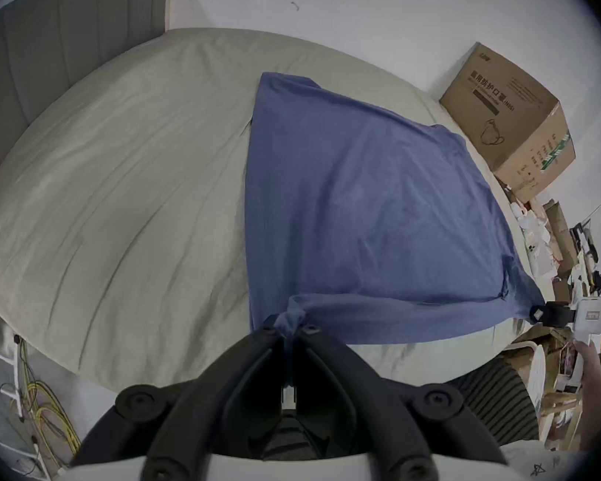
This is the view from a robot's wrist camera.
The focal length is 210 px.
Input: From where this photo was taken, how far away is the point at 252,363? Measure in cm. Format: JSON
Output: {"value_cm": 6.9}
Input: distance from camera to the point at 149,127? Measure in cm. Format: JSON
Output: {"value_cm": 20.9}
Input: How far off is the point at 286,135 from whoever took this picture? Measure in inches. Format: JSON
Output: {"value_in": 10.3}
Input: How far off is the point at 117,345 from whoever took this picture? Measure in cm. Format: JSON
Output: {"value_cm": 11.3}
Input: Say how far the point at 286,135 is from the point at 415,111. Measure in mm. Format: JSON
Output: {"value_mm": 544}
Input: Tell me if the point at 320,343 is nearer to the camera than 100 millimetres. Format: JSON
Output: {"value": true}
